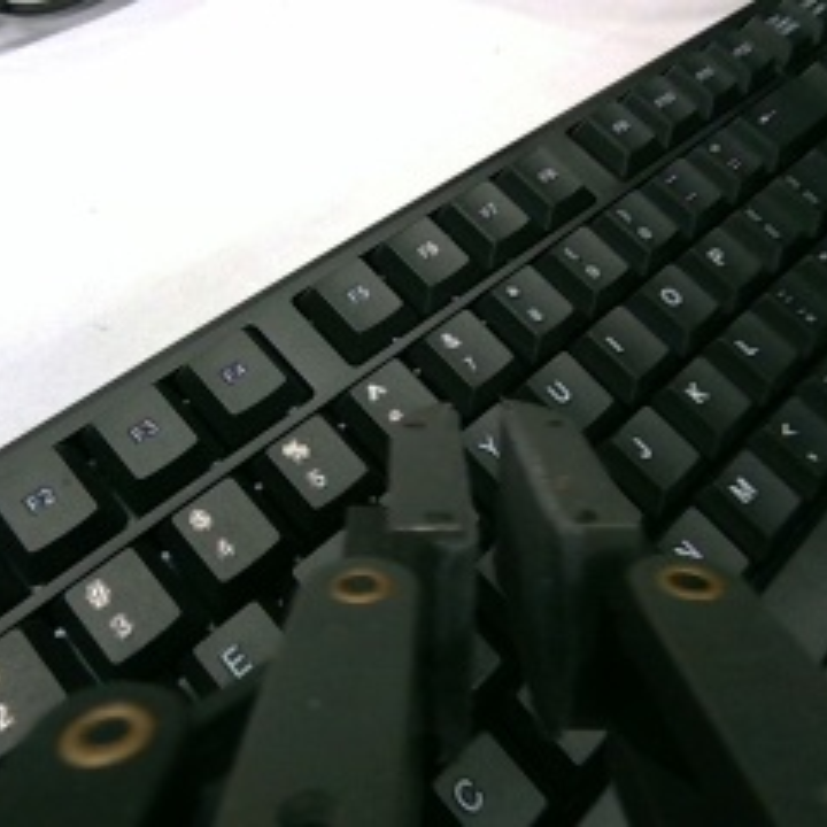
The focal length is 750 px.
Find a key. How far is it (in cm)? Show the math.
Location: (236, 384)
Opposite edges: (212, 349), (270, 422)
Span in the image = √((270 - 212)² + (422 - 349)²) = 93 px
Real span ≈ 1.7 cm
Depth = focal length · real span / span in the image = 750 · 1.7 / 93 = 13.7 cm
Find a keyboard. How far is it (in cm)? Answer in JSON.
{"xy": [780, 267], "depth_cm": 17.6}
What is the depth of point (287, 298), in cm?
14.7
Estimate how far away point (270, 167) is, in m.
0.189
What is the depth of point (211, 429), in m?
0.133
